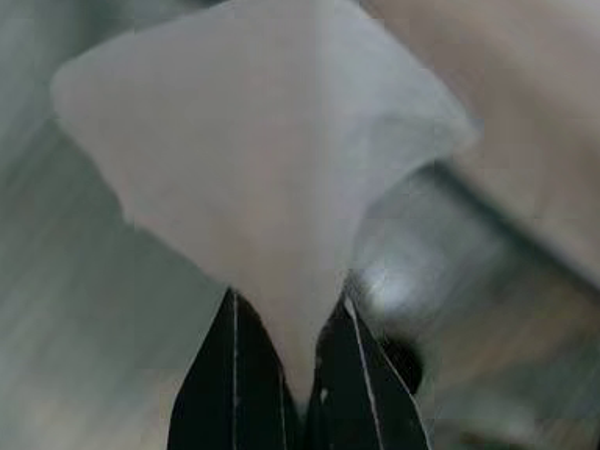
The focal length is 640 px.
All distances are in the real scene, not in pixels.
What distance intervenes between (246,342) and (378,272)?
60.1cm

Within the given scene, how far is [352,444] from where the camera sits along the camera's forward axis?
0.230 ft

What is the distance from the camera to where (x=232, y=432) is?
0.071m

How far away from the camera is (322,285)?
83 mm

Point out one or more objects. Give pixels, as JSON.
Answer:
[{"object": "crumpled white tissue", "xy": [266, 164]}]

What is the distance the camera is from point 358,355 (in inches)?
3.09

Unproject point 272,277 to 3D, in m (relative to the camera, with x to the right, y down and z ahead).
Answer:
(-0.004, 0.007, 0.083)

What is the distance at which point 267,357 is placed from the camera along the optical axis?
0.078m

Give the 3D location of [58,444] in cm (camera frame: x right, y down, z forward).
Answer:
(-25.0, 22.8, 64.9)

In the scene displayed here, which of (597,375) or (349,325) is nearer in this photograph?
(349,325)

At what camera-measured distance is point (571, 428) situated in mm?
668

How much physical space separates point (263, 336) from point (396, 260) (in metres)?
0.603

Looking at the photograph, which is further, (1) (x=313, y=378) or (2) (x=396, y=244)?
(2) (x=396, y=244)

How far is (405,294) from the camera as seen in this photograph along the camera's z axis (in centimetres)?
67.3

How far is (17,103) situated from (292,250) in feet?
2.132

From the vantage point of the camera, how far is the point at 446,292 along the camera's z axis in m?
0.674

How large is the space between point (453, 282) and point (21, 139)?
0.475 metres
